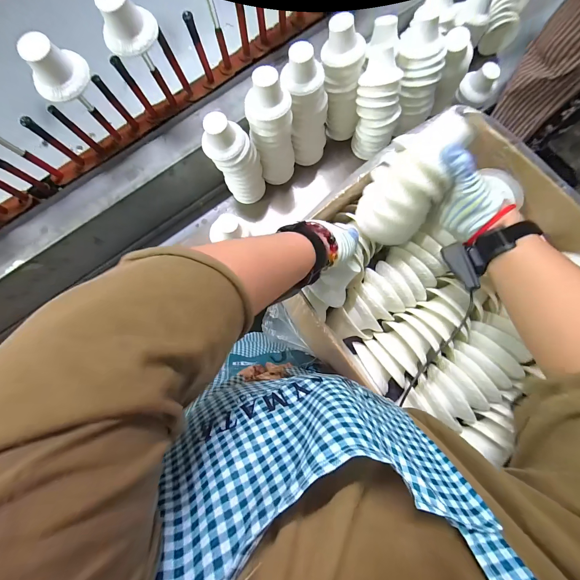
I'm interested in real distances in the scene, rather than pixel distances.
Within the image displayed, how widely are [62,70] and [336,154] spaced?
655mm

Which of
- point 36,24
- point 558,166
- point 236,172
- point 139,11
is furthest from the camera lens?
point 558,166

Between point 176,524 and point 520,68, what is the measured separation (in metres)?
1.199

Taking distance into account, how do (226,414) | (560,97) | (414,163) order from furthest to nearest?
(560,97)
(414,163)
(226,414)

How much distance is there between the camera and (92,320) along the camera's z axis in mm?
148

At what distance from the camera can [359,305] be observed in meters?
0.461

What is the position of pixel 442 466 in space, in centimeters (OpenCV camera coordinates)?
(11.5, 13.3, 21.9)

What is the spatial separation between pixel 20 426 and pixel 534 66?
1.194 meters

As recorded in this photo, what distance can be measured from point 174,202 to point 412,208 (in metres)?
0.662

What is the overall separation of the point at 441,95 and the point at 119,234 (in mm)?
927

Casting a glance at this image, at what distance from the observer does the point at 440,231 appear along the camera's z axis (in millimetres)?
456

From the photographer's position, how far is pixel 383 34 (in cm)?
65.6

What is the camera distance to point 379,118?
2.214ft

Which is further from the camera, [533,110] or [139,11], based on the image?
[533,110]

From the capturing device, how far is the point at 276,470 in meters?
0.175

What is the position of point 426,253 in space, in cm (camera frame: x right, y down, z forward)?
(21.8, -6.0, 45.4)

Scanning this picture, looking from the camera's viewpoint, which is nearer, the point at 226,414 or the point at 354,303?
the point at 226,414

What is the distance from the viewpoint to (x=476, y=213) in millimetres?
373

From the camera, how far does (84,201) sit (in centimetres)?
65.9

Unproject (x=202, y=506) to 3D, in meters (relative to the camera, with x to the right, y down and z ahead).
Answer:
(-0.051, 0.126, 0.167)

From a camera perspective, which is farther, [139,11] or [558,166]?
[558,166]

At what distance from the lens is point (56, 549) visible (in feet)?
0.318

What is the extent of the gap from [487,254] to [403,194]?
0.135m
